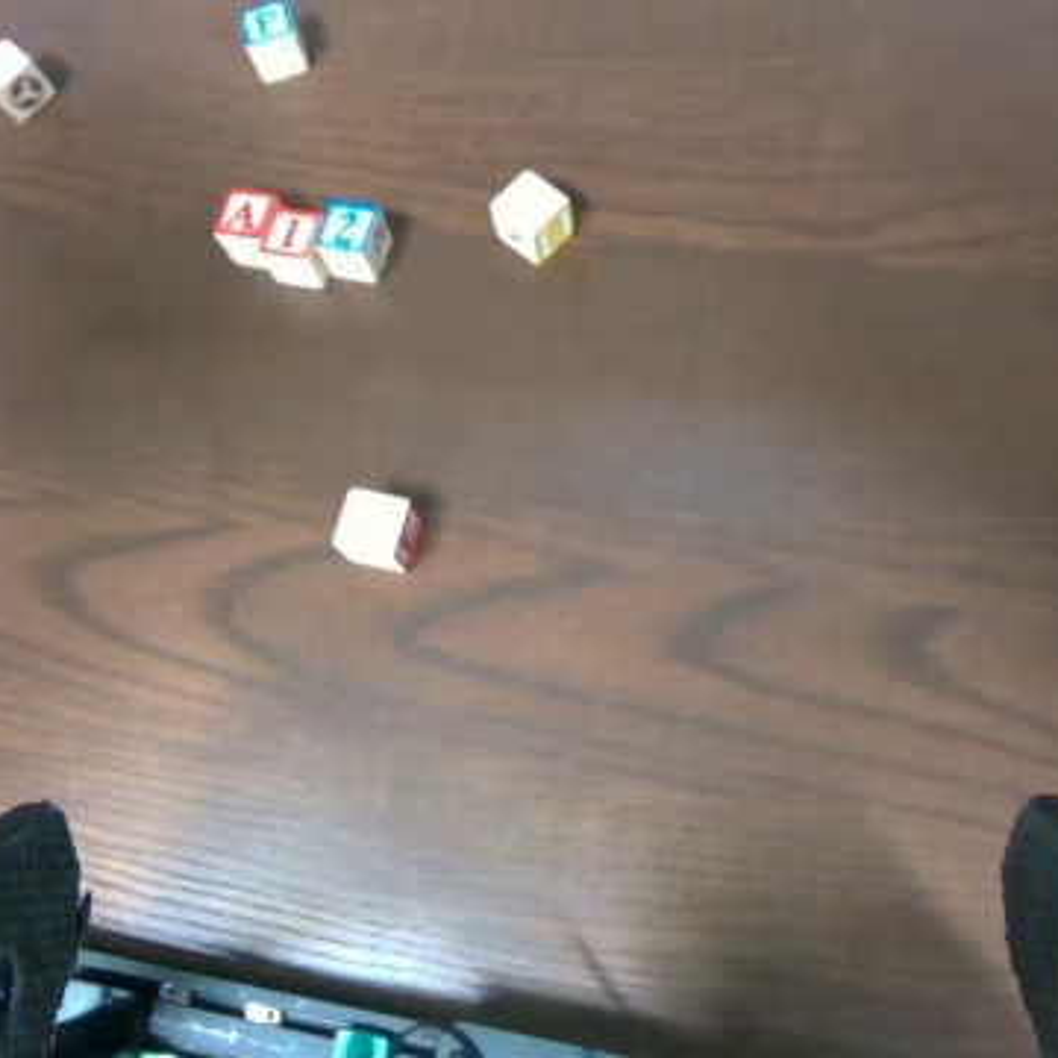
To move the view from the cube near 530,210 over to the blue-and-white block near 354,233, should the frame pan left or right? left
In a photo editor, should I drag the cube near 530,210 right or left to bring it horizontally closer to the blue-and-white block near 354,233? left
